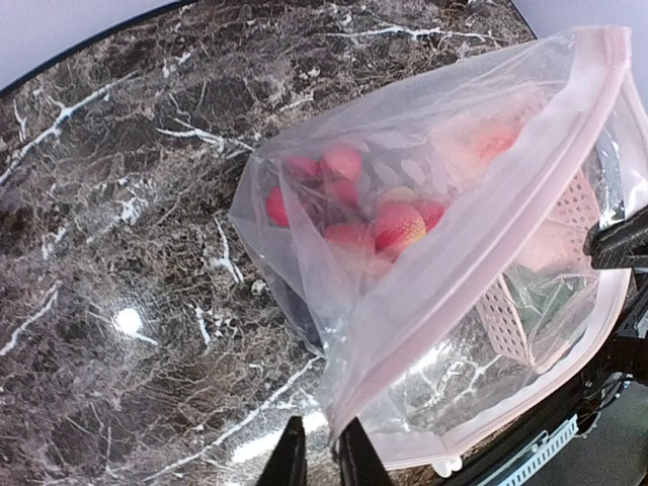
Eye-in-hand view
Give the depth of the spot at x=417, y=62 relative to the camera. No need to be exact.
about 410mm

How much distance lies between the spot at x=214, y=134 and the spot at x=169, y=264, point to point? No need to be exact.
about 147mm

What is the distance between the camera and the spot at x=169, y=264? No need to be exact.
about 336mm

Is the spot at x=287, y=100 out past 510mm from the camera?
no

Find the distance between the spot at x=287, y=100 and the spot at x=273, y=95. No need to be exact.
about 16mm

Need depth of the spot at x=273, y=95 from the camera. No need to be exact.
about 371mm

